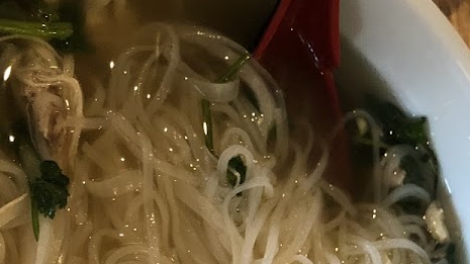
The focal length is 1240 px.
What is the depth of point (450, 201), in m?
0.273
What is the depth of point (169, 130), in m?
0.283
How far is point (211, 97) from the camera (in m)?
0.285
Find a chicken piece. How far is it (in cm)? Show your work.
Pixel: (48, 101)
Edge pixels: (35, 42), (64, 170)
Apparent size = √((64 - 35)² + (170 - 42)²) = 131 px
True size ≈ 2.8 cm
Distance = focal length × true size / apparent size = 1240 × 2.8 / 131 = 26.5 cm
